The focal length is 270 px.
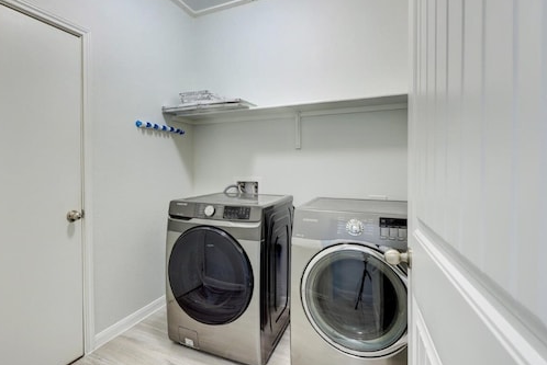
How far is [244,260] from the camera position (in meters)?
1.57

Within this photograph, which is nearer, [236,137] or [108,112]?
[108,112]

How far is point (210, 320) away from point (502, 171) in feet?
5.63

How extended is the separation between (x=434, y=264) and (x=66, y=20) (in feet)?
6.95

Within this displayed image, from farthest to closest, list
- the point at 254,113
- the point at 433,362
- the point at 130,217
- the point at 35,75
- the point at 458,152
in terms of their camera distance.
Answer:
the point at 254,113 > the point at 130,217 > the point at 35,75 > the point at 433,362 > the point at 458,152

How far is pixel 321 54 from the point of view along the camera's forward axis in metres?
2.20

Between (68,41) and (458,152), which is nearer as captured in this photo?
(458,152)

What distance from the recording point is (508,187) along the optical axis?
35 centimetres

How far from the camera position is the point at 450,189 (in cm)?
53

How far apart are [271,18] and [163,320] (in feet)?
8.72

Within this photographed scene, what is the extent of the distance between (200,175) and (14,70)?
158cm

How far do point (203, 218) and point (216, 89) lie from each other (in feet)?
4.60

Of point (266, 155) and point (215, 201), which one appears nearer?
point (215, 201)

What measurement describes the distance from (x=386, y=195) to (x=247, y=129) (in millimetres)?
1254

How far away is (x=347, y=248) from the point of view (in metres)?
1.40

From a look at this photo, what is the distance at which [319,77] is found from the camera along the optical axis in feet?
7.28

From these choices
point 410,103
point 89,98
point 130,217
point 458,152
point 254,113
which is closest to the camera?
point 458,152

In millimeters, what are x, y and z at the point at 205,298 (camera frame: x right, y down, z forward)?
(-443, 740, 1737)

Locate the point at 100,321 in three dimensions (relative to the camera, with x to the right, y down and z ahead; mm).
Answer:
(-1163, 928, 1752)

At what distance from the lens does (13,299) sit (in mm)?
1304

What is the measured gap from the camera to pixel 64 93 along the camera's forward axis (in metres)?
1.48

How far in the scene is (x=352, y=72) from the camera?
2.14 m

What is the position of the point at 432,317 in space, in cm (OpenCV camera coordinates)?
(35, 30, 67)
